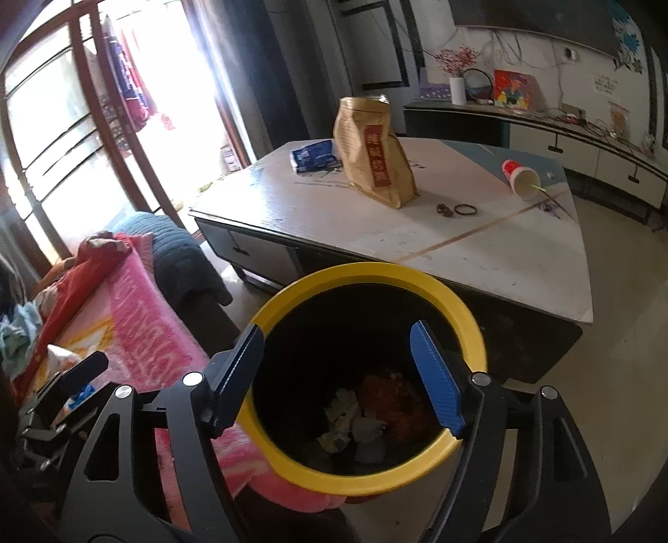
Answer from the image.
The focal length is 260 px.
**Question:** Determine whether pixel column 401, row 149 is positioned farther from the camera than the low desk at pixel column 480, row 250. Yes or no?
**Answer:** Yes.

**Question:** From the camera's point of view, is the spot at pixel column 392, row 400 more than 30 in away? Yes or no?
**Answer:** No.

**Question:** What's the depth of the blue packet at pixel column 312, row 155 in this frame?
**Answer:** 33.9 in.

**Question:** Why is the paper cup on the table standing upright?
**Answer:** It isn't; it's lying on its side.

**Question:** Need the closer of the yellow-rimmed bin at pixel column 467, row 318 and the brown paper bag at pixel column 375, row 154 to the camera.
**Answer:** The yellow-rimmed bin.

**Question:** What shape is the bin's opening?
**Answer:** Round

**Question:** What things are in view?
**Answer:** A bin with trash in it, a table with a paper bag, a blue packet and a tipped cup, a sofa with a pink cover, a TV cabinet, a vase and a glass-paned door.

